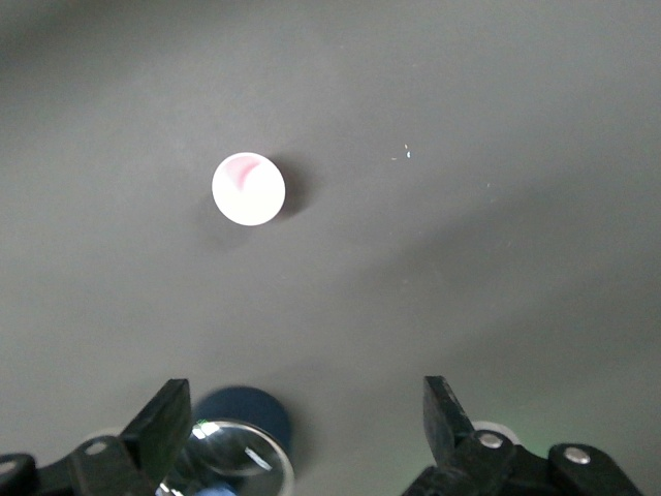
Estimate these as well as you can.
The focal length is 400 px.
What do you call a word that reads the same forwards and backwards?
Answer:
A palindrome
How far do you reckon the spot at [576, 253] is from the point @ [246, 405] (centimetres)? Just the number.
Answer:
49.1
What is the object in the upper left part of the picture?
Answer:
It is a round, bright white object with a faint pink patch.
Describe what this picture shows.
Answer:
A black two-fingered gripper is over a plain grey surface that has a few round objects on it, one of them bright white and others dark blue and clear.
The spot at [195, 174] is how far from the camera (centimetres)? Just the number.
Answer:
48.9
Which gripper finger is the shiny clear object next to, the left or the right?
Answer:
The left finger
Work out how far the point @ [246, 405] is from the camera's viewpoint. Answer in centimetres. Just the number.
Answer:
53.2
